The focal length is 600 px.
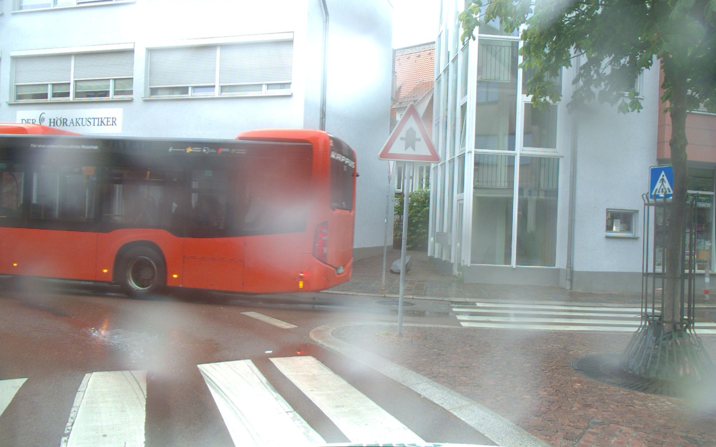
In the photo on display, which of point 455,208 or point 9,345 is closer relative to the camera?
point 9,345

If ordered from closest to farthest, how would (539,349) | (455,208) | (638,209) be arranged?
(539,349) → (638,209) → (455,208)

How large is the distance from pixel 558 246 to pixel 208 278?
990 centimetres

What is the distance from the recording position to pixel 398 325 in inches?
339

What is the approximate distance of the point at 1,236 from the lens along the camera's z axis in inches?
445

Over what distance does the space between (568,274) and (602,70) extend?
9439 millimetres

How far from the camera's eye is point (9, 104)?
18931mm

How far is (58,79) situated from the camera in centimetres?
1855

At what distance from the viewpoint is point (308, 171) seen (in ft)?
34.4

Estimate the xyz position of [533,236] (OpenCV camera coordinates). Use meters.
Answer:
(5.34, 0.49, 18.92)

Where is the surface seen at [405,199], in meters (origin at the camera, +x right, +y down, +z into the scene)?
(2.01, -0.94, 29.20)

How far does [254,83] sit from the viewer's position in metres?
16.4

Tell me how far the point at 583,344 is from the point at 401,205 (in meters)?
19.3

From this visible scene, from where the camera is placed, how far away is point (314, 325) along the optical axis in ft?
32.0

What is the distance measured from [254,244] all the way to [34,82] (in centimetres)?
1268

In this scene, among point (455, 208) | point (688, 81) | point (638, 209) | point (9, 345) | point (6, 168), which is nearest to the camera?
point (688, 81)

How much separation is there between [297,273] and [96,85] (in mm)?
11535

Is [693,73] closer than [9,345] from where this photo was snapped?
Yes

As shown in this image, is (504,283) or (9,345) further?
(504,283)

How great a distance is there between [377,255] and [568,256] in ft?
26.3

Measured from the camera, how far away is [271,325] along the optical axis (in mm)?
8768

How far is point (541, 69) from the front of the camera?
7.33 m

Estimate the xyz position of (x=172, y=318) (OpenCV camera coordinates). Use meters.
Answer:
(-2.87, 1.42, 9.04)
